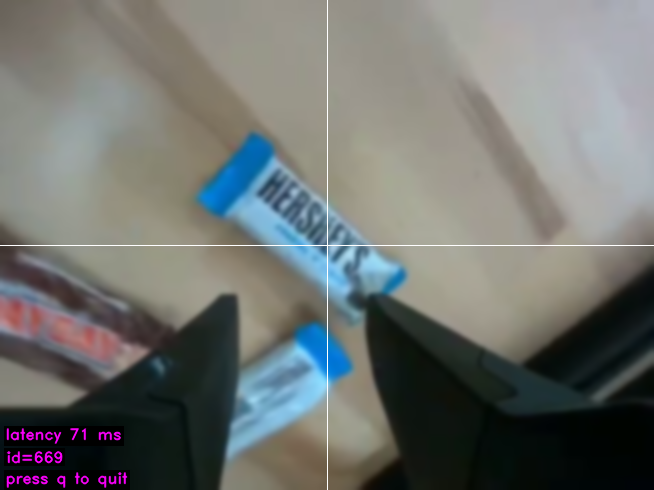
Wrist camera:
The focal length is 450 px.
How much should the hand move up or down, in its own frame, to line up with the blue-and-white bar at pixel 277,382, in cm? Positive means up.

-6.9

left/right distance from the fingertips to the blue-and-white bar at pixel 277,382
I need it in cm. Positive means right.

-0.9

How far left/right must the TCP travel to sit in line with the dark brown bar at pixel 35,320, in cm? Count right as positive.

-10.1

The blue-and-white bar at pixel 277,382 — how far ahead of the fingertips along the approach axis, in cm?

6.4

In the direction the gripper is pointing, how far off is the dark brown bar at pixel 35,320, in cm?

5.2

